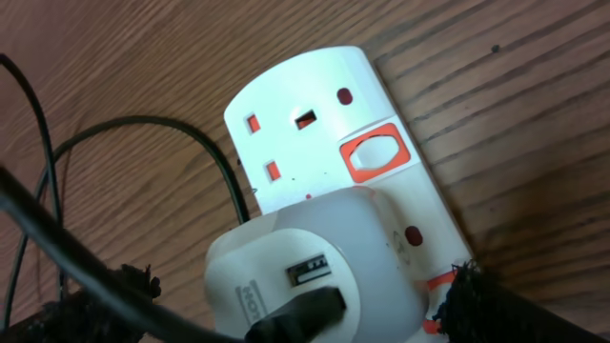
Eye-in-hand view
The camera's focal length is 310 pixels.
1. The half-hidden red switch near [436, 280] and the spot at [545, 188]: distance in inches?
2.0 in.
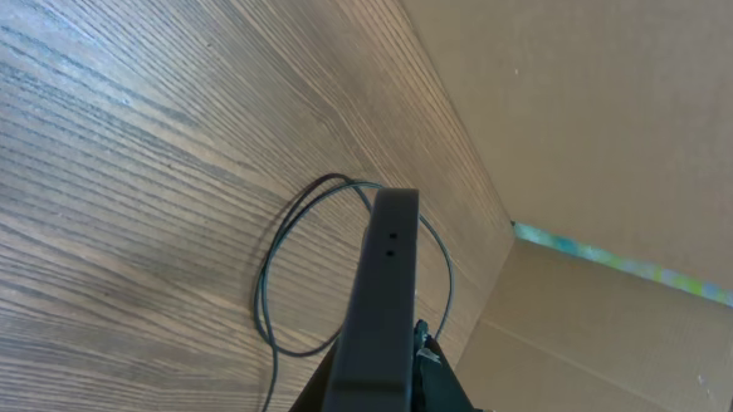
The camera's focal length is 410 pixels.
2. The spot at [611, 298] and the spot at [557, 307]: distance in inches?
4.0 in.
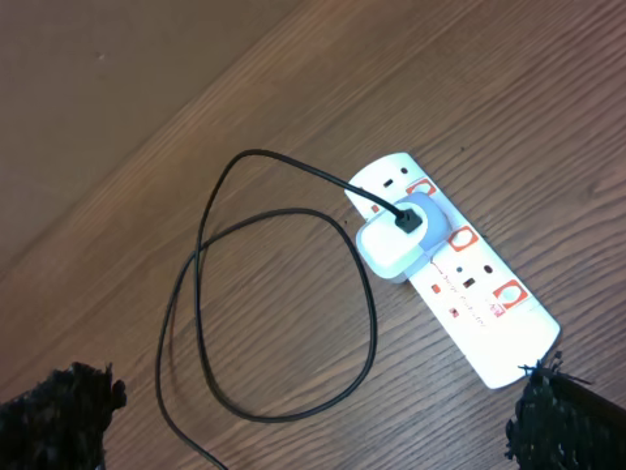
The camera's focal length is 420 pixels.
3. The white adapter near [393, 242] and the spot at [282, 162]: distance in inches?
7.3 in.
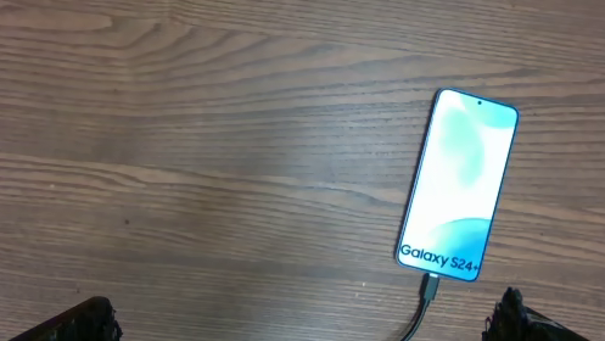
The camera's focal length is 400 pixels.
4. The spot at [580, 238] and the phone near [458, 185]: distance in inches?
5.0 in.
